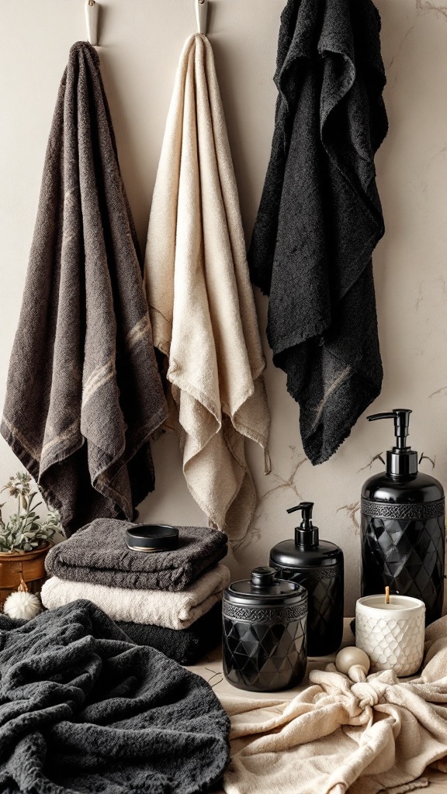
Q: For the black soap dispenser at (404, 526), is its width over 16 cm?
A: No.
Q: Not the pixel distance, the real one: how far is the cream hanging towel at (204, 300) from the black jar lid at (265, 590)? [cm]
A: Approx. 39.2 cm.
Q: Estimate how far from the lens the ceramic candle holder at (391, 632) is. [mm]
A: Approx. 1197 mm.
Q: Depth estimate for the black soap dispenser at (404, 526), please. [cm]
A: Approx. 128.1 cm.
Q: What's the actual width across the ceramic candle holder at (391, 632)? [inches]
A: Approx. 3.0 in.
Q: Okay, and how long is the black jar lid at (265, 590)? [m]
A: Approx. 0.082 m.
